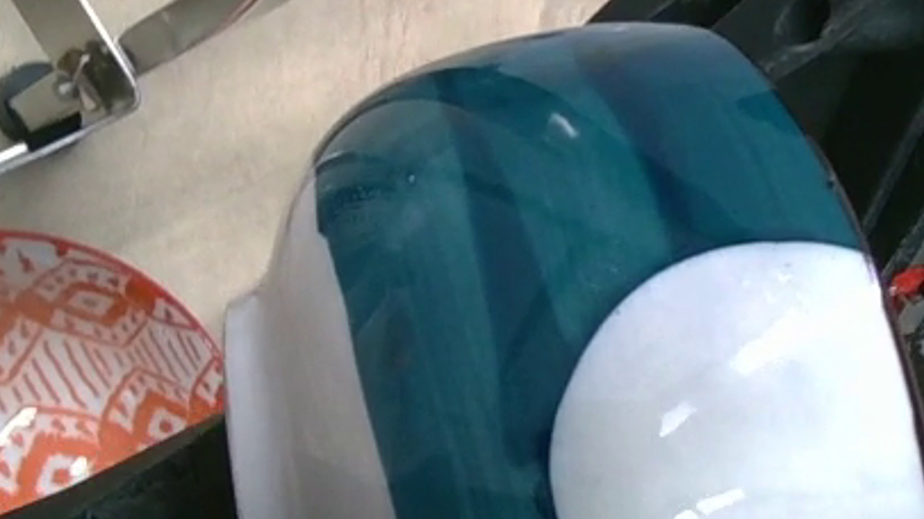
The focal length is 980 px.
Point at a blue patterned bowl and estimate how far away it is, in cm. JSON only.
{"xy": [583, 454], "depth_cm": 9.0}
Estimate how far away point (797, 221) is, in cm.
9.8
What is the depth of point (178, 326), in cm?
23.5
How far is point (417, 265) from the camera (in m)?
0.096
